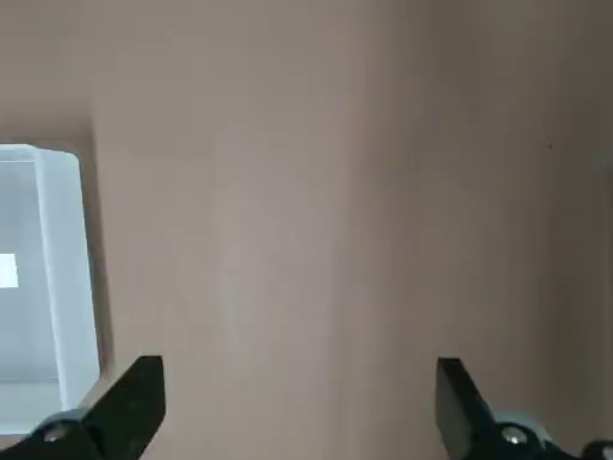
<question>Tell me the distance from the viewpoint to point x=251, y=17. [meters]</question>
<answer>0.557</answer>
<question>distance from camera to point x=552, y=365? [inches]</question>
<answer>23.9</answer>
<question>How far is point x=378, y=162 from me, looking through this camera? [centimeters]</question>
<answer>57.7</answer>
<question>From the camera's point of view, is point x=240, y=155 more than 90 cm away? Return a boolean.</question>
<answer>false</answer>
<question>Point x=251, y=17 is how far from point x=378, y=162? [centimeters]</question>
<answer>23.7</answer>
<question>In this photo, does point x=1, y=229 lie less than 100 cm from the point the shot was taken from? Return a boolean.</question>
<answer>true</answer>
